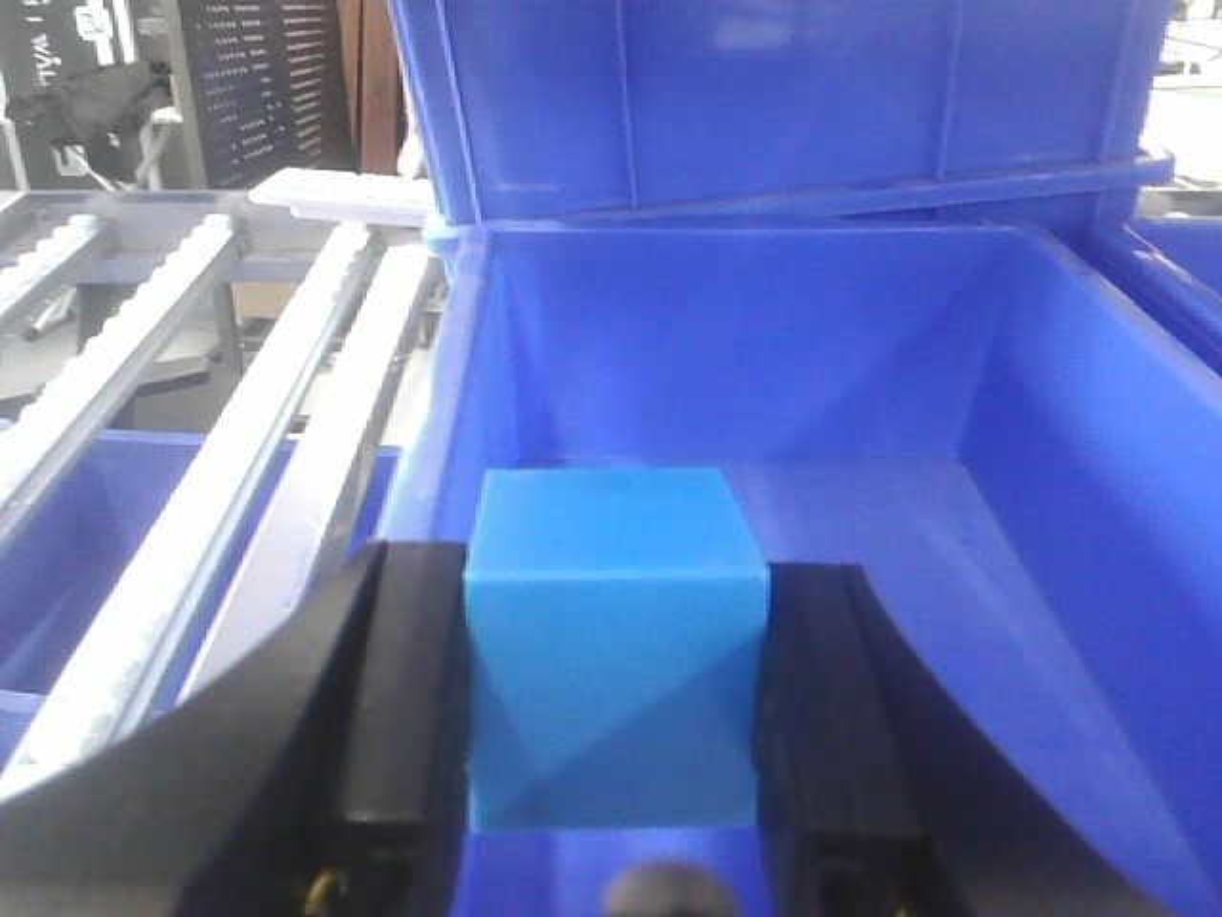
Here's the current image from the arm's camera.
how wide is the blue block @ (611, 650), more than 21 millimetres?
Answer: Yes.
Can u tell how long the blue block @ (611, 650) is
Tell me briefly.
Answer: The real-world length of the blue block @ (611, 650) comes to approximately 46 millimetres.
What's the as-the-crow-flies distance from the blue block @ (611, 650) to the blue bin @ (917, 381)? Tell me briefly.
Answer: The real-world distance between the blue block @ (611, 650) and the blue bin @ (917, 381) is approximately 556 millimetres.
